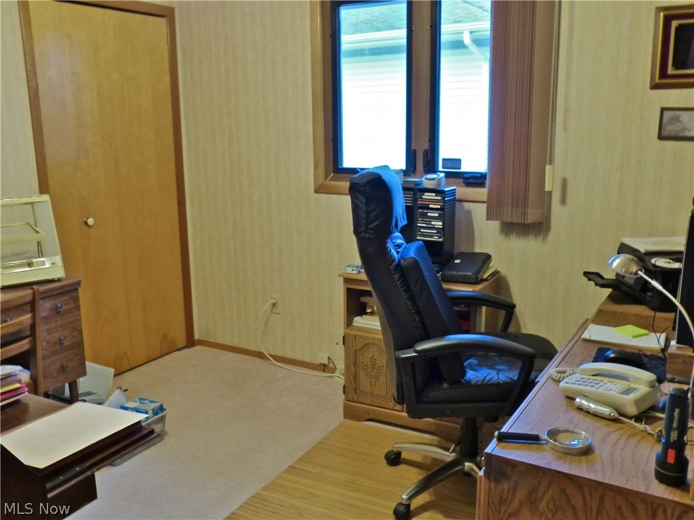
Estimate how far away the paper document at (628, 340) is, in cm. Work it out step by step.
Edges: (586, 329), (666, 342)
Actual size ≈ 24.8 cm
Size in the image = √((666 − 586)² + (342 − 329)²) = 81 px
Focal length ≈ 640 px
Distance = focal length × actual size / size in the image = 640 × 24.8 / 81 = 196.0 cm
